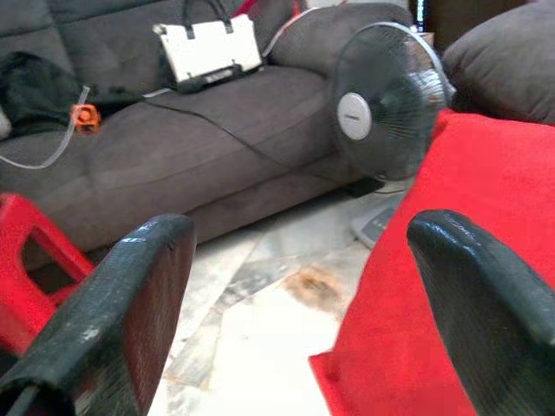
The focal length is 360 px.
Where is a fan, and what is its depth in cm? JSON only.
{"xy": [392, 90], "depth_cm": 70.8}
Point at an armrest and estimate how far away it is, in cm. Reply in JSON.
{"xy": [124, 302], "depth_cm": 6.0}
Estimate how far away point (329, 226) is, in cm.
113.1
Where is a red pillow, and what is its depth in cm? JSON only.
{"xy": [488, 169], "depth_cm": 45.4}
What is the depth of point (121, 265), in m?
0.068
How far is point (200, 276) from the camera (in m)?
1.058
